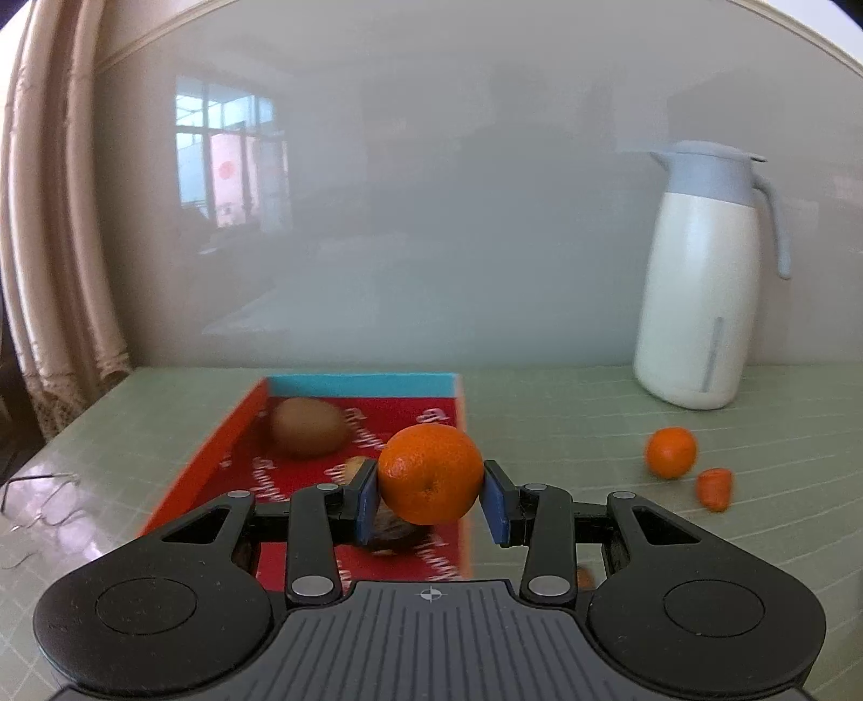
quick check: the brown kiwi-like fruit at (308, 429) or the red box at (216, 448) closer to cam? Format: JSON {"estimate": "red box"}
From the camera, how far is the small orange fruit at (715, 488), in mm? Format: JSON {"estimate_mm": 231}
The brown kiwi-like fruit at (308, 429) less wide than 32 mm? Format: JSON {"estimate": false}
